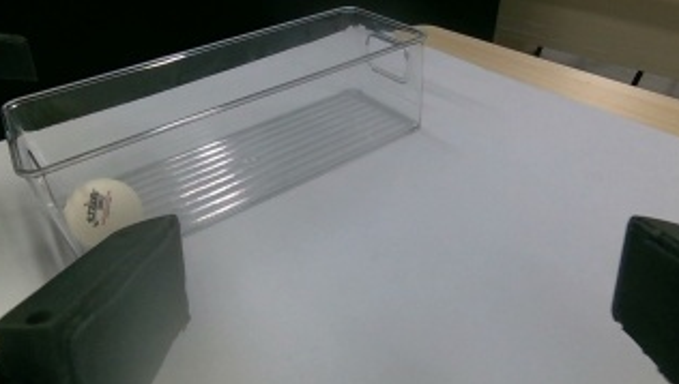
The photo places pixel (x=574, y=89) at a depth of 438 mm.
Weighing pixel (x=542, y=355) against pixel (x=467, y=290) for camera distance, the nearer is pixel (x=542, y=355).
In the depth comparison of pixel (x=471, y=58) and pixel (x=508, y=359), the closer one is pixel (x=508, y=359).
The range offset of pixel (x=46, y=269) beyond pixel (x=647, y=256) is 199 mm.
Between pixel (x=508, y=359) and pixel (x=542, y=355), the distance is 15 mm.
